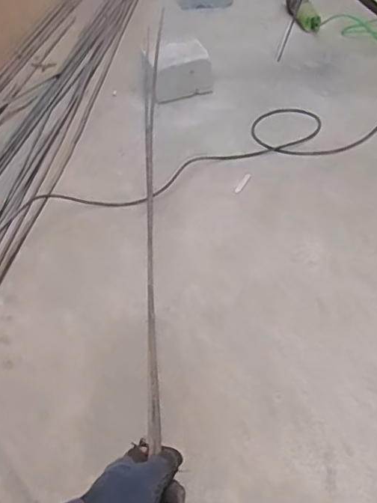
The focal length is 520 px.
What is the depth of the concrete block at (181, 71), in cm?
143.9
